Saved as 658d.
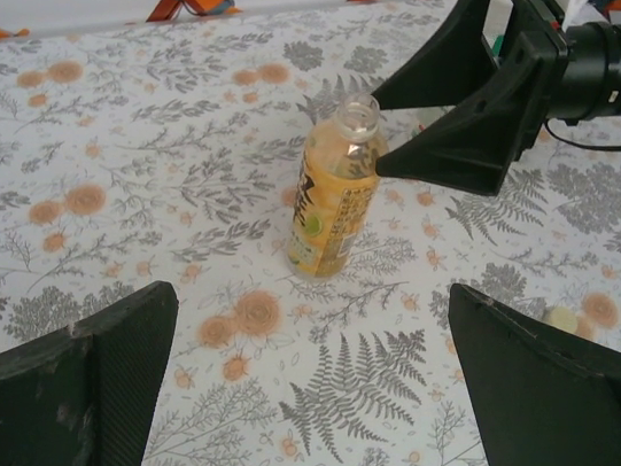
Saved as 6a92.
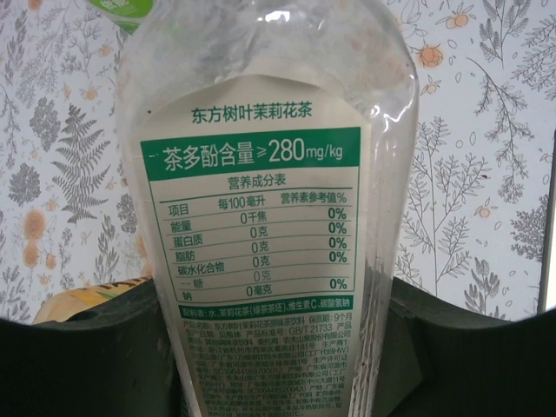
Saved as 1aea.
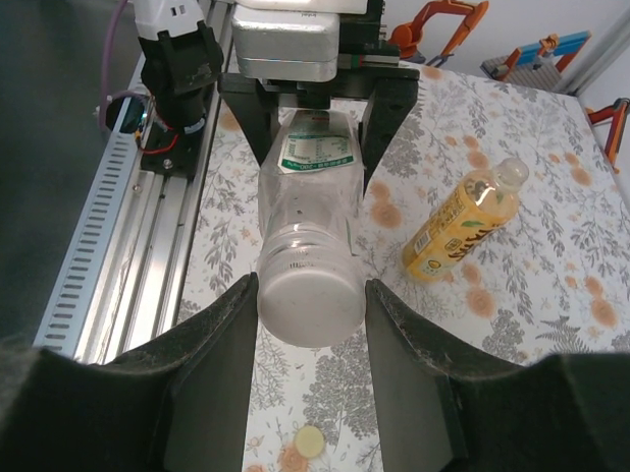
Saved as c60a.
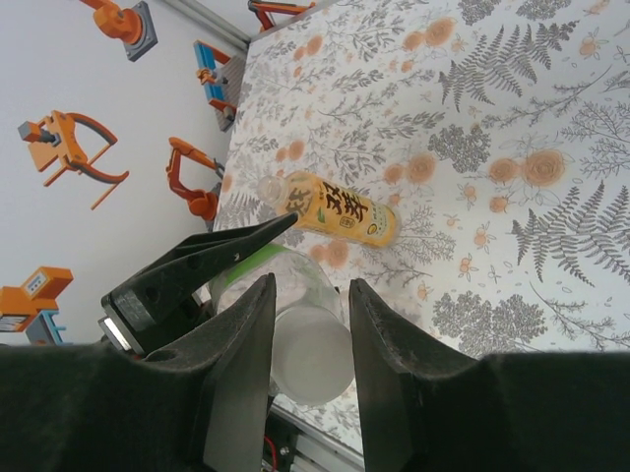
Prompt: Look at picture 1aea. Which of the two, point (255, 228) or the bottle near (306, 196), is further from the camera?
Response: Point (255, 228)

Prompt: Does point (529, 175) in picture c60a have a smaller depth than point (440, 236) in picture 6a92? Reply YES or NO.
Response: NO

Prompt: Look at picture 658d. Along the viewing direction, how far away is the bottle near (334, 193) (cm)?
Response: 32.7 cm

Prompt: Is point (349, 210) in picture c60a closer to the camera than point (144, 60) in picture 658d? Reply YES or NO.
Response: YES

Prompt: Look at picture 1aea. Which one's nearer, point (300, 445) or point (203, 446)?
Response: Point (203, 446)

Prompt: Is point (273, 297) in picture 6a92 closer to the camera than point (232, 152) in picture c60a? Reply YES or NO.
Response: YES

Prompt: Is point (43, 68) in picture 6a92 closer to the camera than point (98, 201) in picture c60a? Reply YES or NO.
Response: YES

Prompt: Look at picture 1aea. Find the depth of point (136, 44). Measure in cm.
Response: 64.3 cm

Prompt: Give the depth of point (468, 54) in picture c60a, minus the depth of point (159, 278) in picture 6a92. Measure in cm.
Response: 42.2 cm

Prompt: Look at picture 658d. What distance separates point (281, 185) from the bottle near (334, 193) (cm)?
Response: 19.5 cm

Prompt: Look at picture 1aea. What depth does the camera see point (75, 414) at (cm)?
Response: 4.2 cm

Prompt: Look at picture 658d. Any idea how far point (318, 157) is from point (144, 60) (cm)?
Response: 39.5 cm

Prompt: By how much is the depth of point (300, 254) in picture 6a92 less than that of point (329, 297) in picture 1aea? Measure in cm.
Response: 7.1 cm

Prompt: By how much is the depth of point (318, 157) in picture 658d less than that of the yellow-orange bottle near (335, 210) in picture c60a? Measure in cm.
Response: 10.3 cm

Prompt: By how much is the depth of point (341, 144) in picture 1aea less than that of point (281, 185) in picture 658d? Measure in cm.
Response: 28.1 cm

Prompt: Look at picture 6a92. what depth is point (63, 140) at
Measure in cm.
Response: 44.8 cm

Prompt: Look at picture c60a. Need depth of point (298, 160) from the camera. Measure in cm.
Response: 68.6 cm

